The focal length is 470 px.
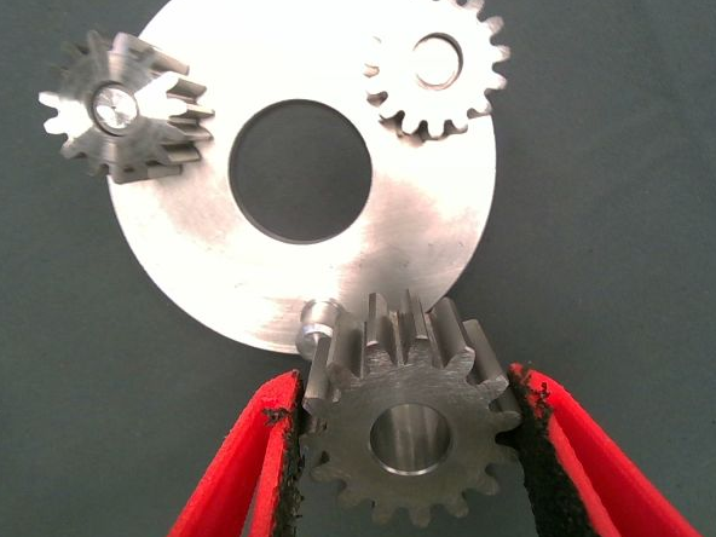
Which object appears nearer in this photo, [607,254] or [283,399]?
[283,399]

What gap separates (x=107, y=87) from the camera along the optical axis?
132 mm

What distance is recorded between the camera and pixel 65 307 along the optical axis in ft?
0.609

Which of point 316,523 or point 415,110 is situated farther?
point 316,523

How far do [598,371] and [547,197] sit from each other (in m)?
0.076

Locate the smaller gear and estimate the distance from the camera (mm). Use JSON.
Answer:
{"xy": [411, 423], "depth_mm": 91}

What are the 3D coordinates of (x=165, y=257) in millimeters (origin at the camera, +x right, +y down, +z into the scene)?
(-71, -4, 172)

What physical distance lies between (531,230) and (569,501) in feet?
0.397

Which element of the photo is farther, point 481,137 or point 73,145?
point 481,137

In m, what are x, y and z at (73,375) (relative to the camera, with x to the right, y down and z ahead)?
(-0.118, 0.044, 0.194)

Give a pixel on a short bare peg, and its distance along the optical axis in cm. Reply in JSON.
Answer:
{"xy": [318, 317], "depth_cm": 16.5}

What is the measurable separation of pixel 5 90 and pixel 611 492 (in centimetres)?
21.3

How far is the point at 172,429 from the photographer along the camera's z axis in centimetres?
19.9

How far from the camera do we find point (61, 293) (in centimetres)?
18.4

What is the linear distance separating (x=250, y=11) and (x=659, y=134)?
0.487 feet

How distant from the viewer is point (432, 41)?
5.01 inches

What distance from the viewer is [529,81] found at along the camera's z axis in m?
0.159

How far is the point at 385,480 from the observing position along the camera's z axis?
0.289 ft

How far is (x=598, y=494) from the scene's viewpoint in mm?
70

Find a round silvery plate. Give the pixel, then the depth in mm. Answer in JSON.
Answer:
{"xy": [373, 258], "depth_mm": 171}
